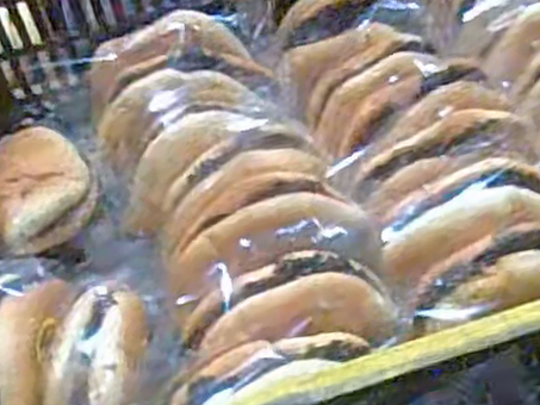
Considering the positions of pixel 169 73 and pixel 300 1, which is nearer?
pixel 169 73

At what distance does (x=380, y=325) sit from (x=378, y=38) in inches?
9.83

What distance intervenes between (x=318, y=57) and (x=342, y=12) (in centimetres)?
4.4

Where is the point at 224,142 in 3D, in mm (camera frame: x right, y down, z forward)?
(-32, -43, 589)

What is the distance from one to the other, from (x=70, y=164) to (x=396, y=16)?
28.3 cm

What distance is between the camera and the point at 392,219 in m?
0.543

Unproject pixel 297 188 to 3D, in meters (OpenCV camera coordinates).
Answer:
(0.019, -0.009, 0.560)

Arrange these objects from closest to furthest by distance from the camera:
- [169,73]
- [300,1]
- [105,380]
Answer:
[105,380] → [169,73] → [300,1]

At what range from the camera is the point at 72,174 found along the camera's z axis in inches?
23.79

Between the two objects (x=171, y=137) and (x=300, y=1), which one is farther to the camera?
(x=300, y=1)

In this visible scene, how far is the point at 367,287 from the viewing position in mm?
519

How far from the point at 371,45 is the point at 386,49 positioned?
0.013 m

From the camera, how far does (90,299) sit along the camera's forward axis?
524 mm

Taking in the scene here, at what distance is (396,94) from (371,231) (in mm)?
116

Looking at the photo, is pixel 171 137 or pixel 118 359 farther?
pixel 171 137

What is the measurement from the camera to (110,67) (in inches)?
25.69

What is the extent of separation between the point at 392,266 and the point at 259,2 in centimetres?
28.4

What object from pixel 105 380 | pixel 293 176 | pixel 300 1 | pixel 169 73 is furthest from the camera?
pixel 300 1

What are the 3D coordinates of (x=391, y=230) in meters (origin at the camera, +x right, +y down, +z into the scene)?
(0.082, 0.019, 0.541)

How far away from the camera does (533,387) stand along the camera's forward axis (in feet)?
1.701

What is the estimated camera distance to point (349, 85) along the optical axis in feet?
2.029

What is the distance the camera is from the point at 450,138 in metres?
0.567

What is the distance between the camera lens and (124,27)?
689 mm
